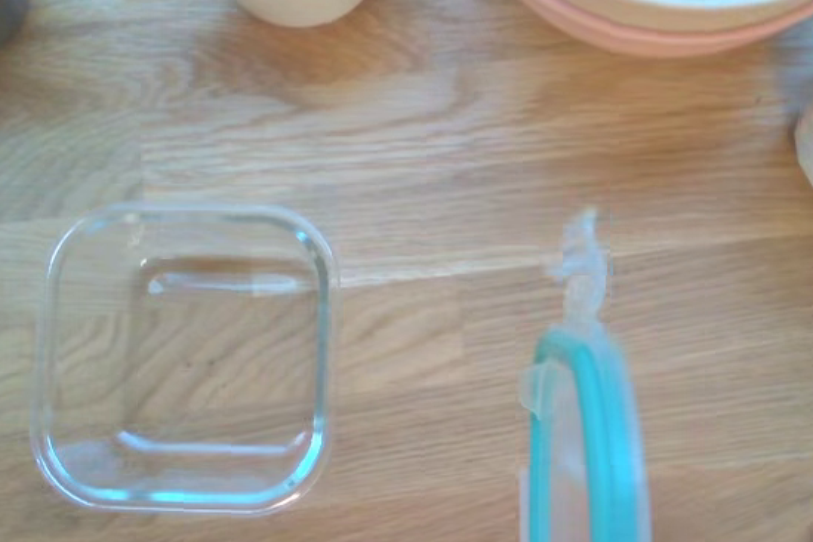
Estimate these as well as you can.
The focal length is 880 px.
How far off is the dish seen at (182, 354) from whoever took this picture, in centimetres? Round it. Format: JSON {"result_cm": 43}
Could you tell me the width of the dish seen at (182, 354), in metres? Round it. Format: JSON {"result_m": 0.14}
